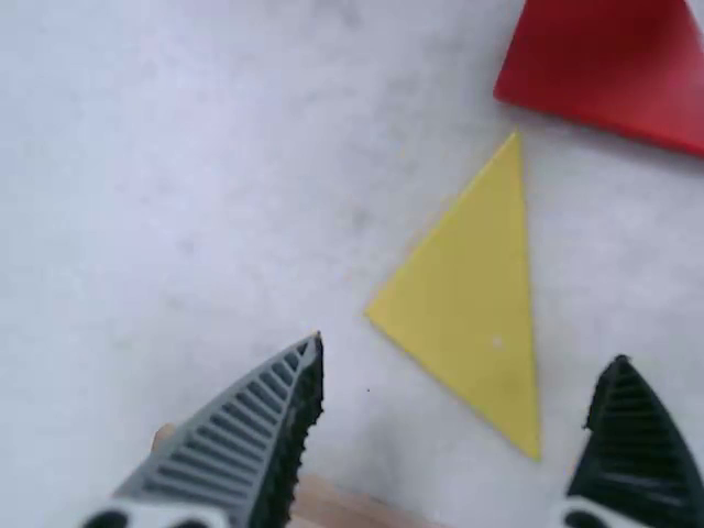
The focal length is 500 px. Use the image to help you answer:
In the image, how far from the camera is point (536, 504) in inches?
6.08

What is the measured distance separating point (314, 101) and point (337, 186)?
26 mm

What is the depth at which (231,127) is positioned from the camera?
157 mm

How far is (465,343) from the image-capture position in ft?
0.50

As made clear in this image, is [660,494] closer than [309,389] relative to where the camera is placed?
Yes

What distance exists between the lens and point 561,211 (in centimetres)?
14.0

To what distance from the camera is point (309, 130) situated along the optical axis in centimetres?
15.2

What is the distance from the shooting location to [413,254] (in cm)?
15.1

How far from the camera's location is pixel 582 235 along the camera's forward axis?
139 millimetres

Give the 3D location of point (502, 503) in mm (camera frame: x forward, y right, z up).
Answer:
(157, 47, -75)

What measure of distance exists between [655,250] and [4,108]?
21.5cm

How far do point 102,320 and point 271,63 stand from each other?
10.8cm

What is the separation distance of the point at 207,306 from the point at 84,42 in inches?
3.77

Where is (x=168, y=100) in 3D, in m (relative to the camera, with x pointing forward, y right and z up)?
(0.161, -0.059, 0.053)

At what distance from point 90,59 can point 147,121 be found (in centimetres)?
2.8

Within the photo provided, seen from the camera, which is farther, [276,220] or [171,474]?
[276,220]

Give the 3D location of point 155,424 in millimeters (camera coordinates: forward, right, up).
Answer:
(182, -71, -58)

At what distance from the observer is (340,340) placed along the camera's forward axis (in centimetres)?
16.0

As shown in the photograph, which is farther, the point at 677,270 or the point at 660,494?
the point at 677,270

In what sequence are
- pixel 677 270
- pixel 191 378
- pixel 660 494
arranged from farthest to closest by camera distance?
pixel 191 378
pixel 677 270
pixel 660 494

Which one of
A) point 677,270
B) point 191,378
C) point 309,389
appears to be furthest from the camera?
point 191,378

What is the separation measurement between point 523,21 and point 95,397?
0.19 m

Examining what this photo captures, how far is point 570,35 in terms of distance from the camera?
126 millimetres
